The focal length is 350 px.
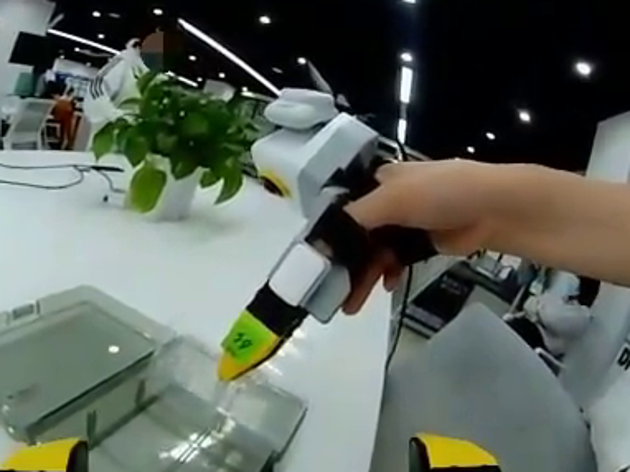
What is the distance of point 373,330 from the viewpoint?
580 mm

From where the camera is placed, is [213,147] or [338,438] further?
[213,147]

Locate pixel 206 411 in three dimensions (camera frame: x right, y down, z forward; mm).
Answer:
(-83, 140, 243)

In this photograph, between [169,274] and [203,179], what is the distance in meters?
0.36

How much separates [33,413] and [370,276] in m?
0.24

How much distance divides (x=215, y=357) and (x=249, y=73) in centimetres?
582.5

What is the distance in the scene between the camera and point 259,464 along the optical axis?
21.3cm

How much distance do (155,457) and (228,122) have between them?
60.7 centimetres

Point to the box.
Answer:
(108,373)

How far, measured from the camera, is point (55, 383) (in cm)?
16.3

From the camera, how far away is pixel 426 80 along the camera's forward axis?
4.24 metres

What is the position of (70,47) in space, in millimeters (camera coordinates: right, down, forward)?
(-3489, -3161, 3817)

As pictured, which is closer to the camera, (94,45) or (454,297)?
(454,297)

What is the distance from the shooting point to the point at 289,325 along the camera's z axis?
0.19 metres

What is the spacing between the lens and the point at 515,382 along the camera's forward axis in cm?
26.9

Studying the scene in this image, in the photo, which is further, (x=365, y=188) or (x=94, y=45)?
(x=94, y=45)

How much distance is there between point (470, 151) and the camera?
213.37 inches

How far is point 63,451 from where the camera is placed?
63 millimetres
